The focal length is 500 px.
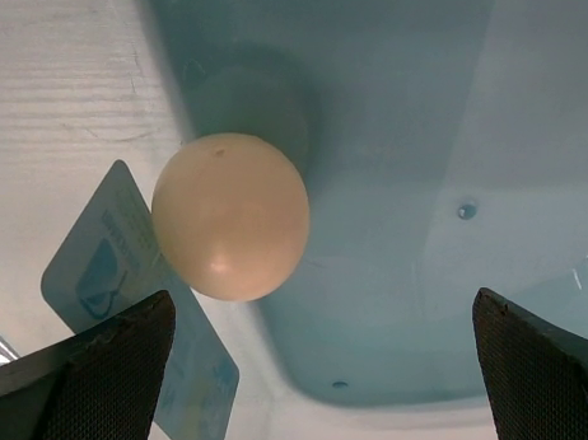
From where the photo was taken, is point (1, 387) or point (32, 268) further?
point (32, 268)

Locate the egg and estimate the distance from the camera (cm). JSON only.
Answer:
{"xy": [231, 216], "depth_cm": 13.2}

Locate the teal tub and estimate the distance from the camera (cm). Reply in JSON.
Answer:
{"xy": [489, 83], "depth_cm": 15.5}

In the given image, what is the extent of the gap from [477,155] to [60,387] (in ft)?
0.477

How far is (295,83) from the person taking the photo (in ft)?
0.514

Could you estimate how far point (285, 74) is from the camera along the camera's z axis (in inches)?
6.10

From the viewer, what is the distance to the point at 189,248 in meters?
0.135

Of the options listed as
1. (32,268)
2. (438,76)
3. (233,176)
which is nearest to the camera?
(233,176)

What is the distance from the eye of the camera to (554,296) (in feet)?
0.722

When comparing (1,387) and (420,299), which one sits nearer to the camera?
(1,387)

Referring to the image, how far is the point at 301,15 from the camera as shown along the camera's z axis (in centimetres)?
14.3

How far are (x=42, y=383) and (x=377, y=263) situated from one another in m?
0.146

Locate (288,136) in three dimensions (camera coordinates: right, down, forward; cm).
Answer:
(-0.2, -2.9, 16.9)

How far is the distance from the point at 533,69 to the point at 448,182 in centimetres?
4.7

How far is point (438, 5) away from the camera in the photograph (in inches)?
5.53

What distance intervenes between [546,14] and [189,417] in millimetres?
176

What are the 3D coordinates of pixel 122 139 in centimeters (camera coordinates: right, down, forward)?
(-5.7, -2.7, 16.9)

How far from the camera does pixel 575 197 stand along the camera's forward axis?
183mm

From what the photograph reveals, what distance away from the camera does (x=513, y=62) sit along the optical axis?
15.1 cm
